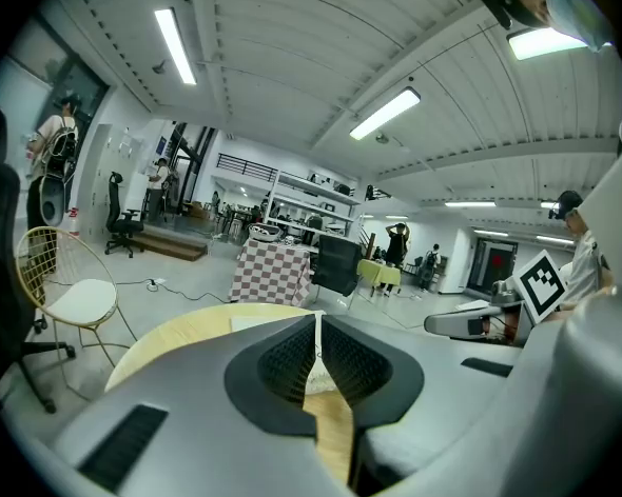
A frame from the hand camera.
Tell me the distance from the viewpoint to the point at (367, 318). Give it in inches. 84.6
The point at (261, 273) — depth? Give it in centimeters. 148.0
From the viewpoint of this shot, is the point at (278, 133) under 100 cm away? no
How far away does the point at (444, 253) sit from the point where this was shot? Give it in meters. 4.284
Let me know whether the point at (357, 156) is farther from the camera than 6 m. no
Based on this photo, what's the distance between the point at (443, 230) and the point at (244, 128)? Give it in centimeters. 632.6
